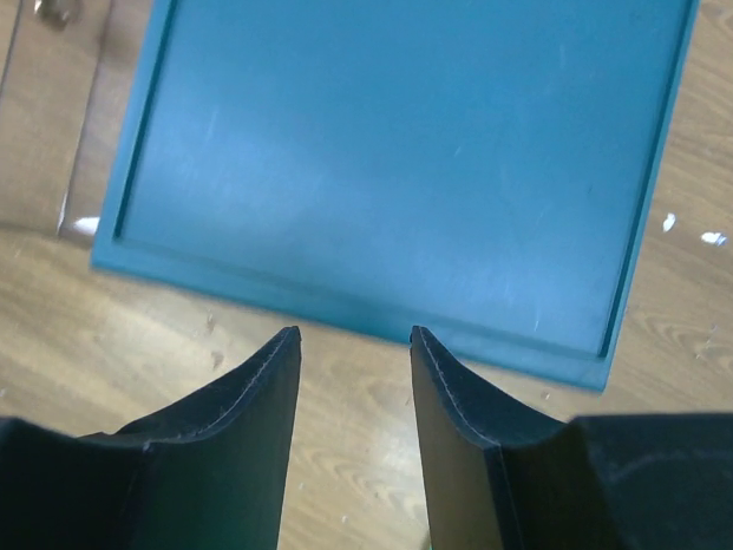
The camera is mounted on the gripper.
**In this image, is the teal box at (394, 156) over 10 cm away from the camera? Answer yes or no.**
Yes.

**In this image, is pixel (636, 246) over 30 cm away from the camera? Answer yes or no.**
No.

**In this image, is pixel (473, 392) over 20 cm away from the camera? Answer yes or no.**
No.

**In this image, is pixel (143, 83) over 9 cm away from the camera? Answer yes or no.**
Yes.

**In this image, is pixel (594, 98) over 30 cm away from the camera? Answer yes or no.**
No.

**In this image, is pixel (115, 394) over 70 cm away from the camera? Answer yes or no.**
No.

